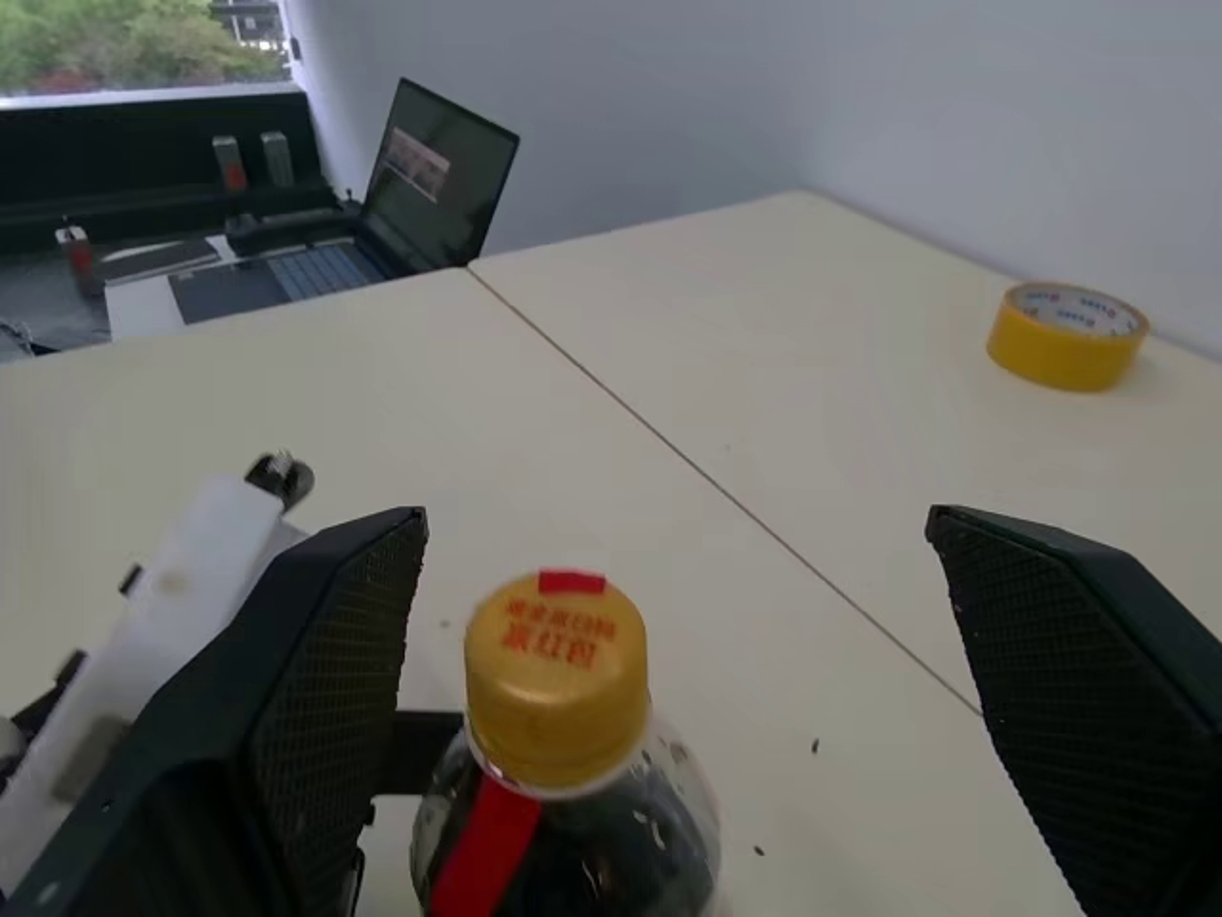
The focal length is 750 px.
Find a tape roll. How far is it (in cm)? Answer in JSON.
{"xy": [1072, 339], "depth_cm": 47.2}
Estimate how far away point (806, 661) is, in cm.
31.5
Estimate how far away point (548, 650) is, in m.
0.110
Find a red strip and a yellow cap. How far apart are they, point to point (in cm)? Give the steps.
Red strip: pixel (493, 841), depth ≈ 12.1 cm
Yellow cap: pixel (558, 667), depth ≈ 10.8 cm
Offset across the image ≈ 3.4 cm
Depth offset = 12.1 − 10.8 = 1.3 cm
Total distance = √(offset across the image² + depth offset²) = √(3.4² + 1.3²) = 3.6 cm
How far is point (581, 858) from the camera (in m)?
0.122
